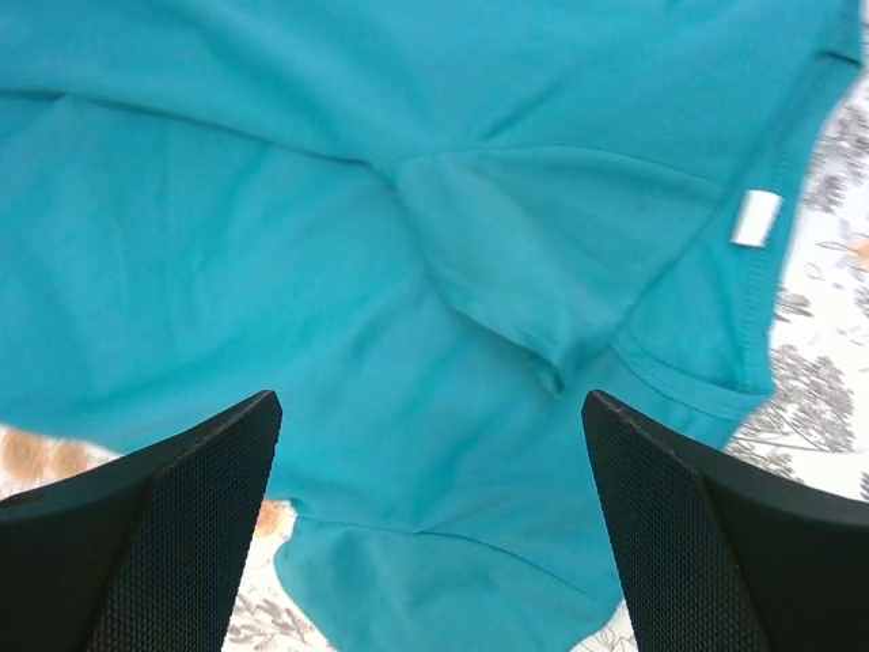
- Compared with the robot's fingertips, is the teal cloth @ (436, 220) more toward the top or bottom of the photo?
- The teal cloth @ (436, 220) is closer to the top edge than the robot's fingertips.
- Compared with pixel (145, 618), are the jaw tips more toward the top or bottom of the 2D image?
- The jaw tips are closer to the top edge than pixel (145, 618).
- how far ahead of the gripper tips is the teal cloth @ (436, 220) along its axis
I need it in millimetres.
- Roughly 140 millimetres ahead of the tips.
